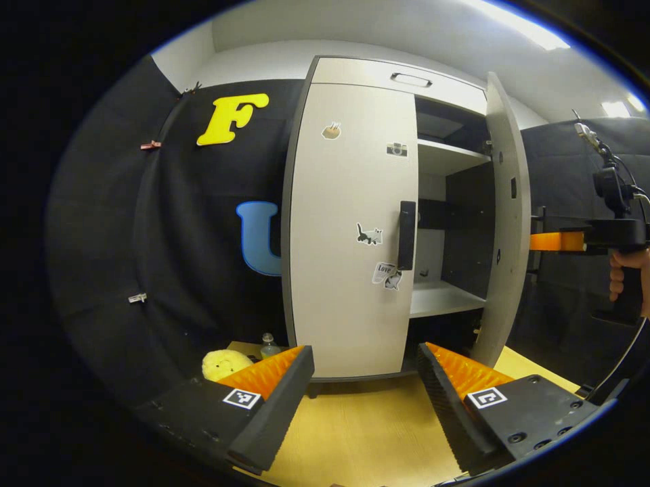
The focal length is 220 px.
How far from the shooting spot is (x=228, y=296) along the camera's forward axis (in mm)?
834

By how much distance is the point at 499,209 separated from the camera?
1.306 feet

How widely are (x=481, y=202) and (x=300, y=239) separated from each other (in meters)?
0.515

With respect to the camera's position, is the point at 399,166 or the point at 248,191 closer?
the point at 399,166

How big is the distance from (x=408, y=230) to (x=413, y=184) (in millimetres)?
115

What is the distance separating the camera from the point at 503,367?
0.449m

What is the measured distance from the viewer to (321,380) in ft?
1.519

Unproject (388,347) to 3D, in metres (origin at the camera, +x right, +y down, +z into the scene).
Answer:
(0.141, 0.281, 0.441)

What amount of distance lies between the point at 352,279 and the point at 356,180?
224mm

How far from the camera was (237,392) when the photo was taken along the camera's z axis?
0.075 meters

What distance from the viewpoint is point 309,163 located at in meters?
0.402

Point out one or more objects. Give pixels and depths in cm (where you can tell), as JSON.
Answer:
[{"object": "black vertical handle", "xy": [407, 235], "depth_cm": 37.9}, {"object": "pale grey double-door shoe cabinet", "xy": [398, 78]}, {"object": "small bottle", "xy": [267, 345], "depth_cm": 56.8}, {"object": "yellow plush toy", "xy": [224, 364], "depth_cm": 52.2}]

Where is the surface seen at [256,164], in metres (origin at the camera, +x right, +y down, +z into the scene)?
(-0.280, -0.349, 0.780)

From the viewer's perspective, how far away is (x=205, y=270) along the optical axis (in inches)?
32.18

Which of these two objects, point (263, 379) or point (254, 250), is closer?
point (263, 379)

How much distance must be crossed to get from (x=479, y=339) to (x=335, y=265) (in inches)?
19.10

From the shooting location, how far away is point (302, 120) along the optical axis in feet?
1.292

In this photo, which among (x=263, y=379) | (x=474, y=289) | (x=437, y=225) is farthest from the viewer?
(x=437, y=225)
